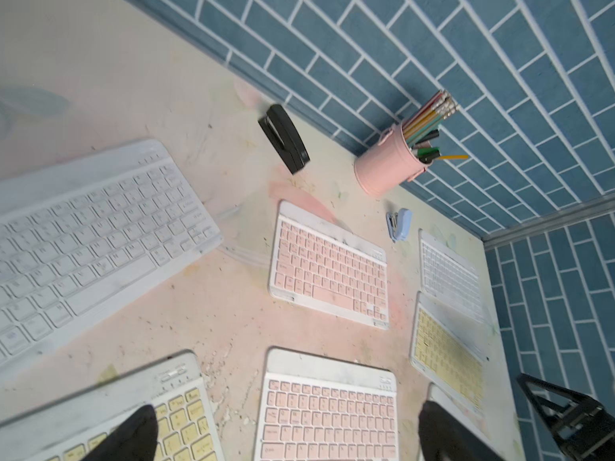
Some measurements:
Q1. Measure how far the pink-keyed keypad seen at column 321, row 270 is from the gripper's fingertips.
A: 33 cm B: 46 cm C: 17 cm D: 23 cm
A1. A

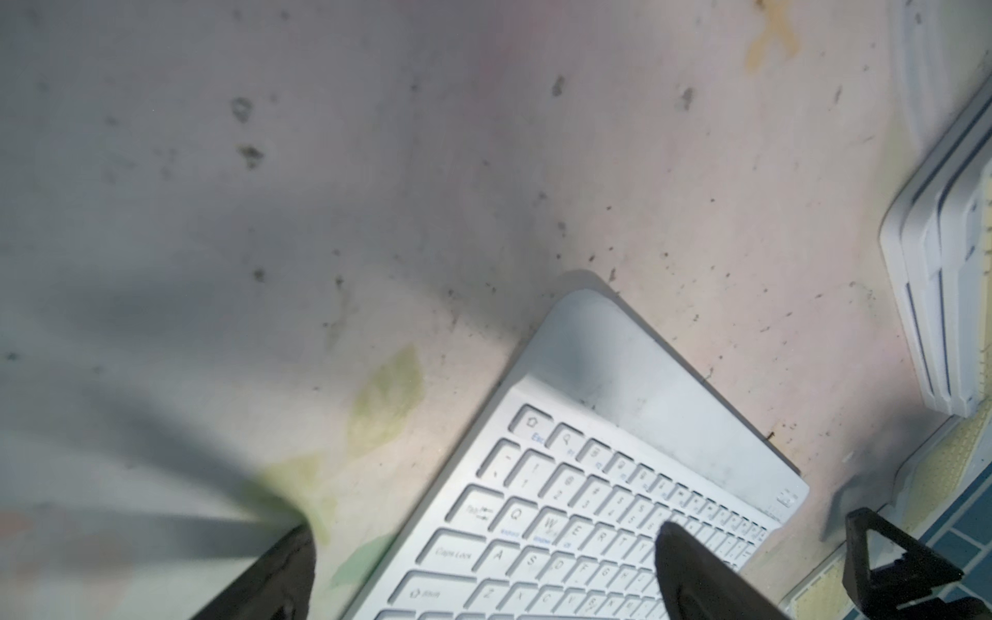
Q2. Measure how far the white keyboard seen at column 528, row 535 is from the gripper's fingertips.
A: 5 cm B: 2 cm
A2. A

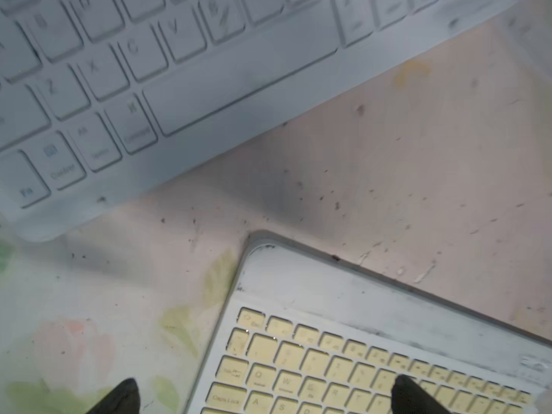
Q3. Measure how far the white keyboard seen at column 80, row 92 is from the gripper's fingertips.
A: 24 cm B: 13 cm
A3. B

